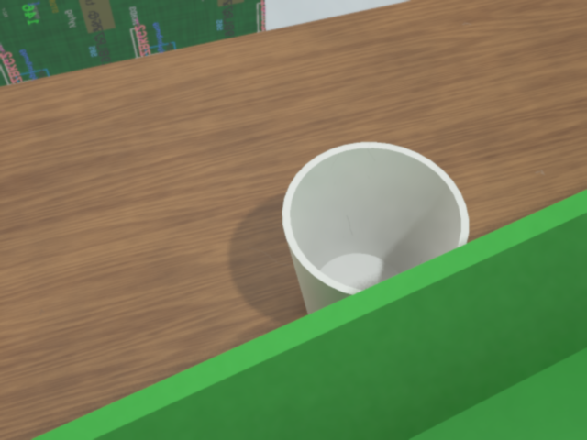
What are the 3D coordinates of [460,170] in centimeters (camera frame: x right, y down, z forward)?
(9.4, -2.8, 42.2)

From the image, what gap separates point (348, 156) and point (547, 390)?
144 millimetres

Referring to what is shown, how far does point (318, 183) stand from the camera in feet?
1.103

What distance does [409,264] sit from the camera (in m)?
0.369

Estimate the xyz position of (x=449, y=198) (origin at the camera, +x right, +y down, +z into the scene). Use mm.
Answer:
(67, -9, 323)

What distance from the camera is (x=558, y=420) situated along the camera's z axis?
0.343m

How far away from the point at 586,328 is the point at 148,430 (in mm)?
218

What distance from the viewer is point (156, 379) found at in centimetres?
35.3

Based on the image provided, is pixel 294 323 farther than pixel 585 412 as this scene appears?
No

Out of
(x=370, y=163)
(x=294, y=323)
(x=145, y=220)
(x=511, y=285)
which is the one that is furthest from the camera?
(x=145, y=220)

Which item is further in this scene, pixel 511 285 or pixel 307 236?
pixel 307 236

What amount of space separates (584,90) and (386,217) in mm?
179

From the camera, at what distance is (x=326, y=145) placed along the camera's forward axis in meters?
0.430

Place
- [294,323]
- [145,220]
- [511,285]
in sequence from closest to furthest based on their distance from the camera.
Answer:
[294,323], [511,285], [145,220]

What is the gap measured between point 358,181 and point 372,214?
23mm

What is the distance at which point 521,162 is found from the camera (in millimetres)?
425

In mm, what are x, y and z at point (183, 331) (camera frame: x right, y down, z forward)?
(-53, 54, 366)

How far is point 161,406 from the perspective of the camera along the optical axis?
0.172 m

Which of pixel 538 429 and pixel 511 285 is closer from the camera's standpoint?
pixel 511 285

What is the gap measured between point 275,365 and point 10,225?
10.22 inches

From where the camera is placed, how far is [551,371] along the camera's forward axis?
355mm

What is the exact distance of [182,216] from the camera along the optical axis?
0.402 meters

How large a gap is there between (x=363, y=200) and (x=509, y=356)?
0.332ft
